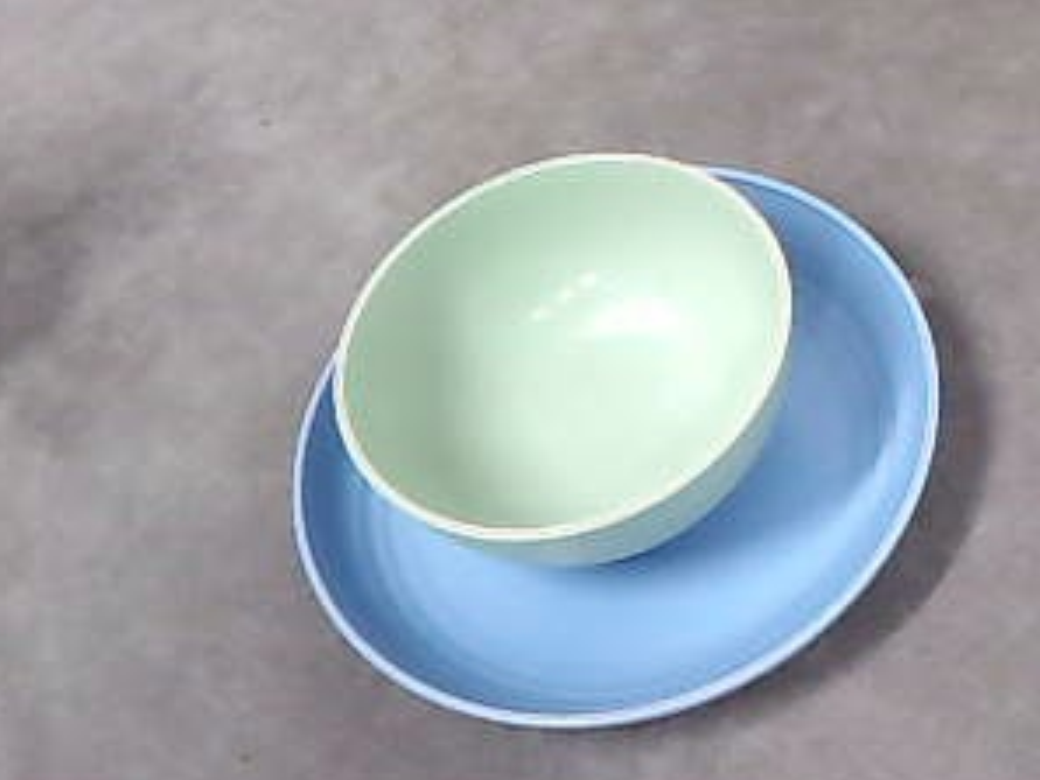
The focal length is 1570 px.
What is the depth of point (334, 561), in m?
0.47
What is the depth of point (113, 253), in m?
0.59
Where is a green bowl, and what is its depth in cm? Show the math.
Position in the image: (562, 355)
Edges: (337, 358), (782, 358)
Apparent span = 782 - 337 = 445 px
Physical span ≈ 13.1 cm
Depth = focal length × physical span / apparent span = 1570 × 13.1 / 445 = 46.2 cm
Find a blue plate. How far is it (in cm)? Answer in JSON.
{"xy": [505, 641], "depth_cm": 45.6}
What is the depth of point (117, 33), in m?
0.65
